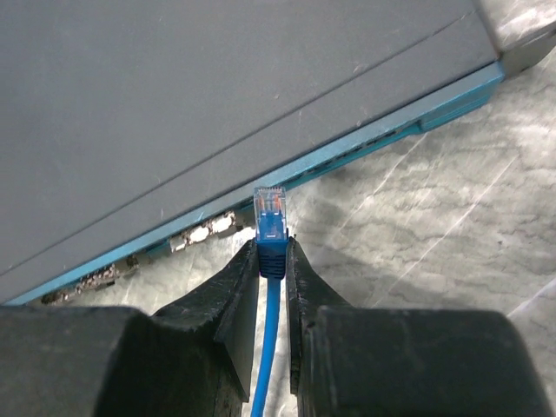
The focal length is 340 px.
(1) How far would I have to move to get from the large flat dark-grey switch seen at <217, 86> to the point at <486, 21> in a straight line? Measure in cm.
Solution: The distance is about 9.2 cm.
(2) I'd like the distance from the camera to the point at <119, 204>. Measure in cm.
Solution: Around 15.8 cm.
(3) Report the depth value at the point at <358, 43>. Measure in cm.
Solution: Somewhere near 11.1 cm.
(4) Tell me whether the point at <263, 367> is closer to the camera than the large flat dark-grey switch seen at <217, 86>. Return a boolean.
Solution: false
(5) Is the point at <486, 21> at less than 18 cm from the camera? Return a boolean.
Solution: true
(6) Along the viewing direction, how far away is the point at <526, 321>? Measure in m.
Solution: The depth is 0.133 m.
